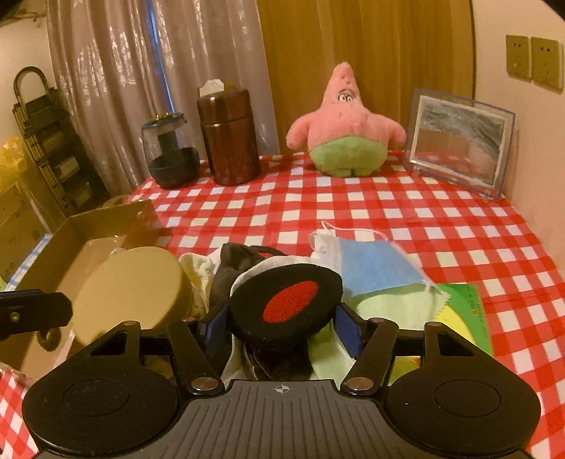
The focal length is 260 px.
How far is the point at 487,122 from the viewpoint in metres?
0.34

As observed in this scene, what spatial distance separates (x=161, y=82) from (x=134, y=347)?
5.586ft

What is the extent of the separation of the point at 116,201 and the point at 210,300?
6.922ft

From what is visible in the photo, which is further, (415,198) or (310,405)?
(415,198)

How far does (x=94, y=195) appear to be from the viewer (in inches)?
72.45

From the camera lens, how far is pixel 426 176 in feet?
1.54

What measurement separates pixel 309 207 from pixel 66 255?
1.552ft

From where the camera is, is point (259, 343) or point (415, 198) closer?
point (259, 343)

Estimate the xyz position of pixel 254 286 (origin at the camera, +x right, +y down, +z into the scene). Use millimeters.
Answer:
(-17, 25, 159)

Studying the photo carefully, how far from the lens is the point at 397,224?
36.9cm

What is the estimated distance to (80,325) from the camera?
0.13 meters

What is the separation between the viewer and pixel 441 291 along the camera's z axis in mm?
169

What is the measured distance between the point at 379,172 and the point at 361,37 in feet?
1.02

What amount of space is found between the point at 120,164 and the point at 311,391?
7.062ft

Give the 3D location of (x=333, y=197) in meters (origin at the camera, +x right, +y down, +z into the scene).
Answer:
(0.088, -0.081, 0.447)

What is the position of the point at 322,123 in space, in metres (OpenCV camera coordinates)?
(0.075, -0.225, 0.450)

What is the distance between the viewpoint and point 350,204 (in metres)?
0.43

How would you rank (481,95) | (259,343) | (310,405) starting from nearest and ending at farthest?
(310,405), (259,343), (481,95)

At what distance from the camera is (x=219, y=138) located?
19.04 inches

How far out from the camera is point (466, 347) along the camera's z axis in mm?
65

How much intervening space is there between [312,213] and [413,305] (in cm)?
27.3

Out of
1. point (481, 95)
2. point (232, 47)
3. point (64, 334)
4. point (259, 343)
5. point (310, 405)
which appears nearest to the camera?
point (310, 405)

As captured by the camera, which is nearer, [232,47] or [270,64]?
[270,64]
